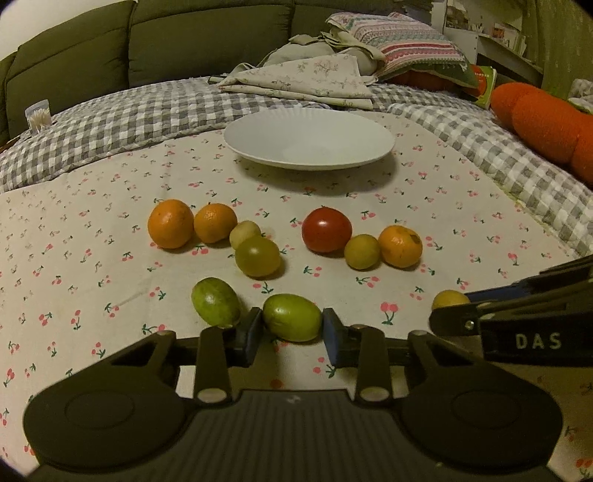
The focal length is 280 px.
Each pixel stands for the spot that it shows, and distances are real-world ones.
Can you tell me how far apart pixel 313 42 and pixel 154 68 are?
0.53 metres

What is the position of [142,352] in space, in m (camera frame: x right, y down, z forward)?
(-0.052, 0.035, 0.080)

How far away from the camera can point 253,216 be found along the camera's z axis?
0.26 m

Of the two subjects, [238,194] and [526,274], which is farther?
[238,194]

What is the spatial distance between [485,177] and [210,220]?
1.105 feet

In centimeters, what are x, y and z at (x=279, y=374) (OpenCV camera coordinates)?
(-0.8, 7.0, 14.4)

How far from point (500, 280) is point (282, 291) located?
18.7cm

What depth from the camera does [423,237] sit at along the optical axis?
23.1 centimetres

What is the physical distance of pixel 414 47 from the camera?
0.52 meters

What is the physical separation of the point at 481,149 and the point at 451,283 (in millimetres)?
259

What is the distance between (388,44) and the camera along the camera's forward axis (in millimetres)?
534

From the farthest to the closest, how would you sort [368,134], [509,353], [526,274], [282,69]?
1. [282,69]
2. [368,134]
3. [526,274]
4. [509,353]

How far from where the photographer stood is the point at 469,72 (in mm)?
553

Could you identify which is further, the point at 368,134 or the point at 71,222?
the point at 368,134

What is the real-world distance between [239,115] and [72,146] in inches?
12.20

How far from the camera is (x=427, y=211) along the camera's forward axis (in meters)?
0.26

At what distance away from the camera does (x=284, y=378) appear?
14.2cm

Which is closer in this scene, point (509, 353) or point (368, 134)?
point (509, 353)

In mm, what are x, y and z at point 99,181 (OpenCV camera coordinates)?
(-278, -98, 317)

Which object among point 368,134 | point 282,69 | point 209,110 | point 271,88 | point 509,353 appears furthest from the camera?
point 282,69

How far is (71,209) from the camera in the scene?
0.893 ft

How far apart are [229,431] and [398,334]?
0.14m

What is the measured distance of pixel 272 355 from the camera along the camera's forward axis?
0.500 feet
